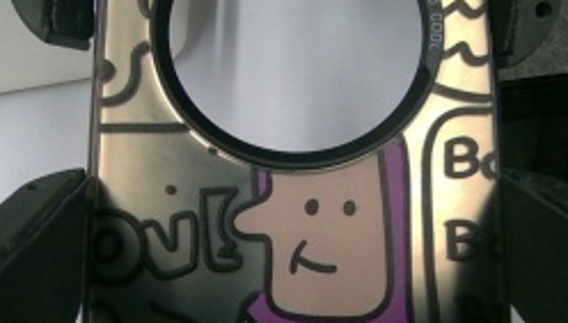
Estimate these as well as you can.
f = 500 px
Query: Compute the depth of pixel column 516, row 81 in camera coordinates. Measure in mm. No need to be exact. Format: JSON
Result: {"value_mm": 415}
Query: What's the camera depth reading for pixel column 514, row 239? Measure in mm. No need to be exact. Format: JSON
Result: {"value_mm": 86}
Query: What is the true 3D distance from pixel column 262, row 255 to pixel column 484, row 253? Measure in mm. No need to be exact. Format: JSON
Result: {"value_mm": 38}
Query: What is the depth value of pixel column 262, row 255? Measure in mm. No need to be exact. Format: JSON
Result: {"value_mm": 85}
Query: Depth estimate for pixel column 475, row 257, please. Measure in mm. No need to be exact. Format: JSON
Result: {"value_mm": 88}
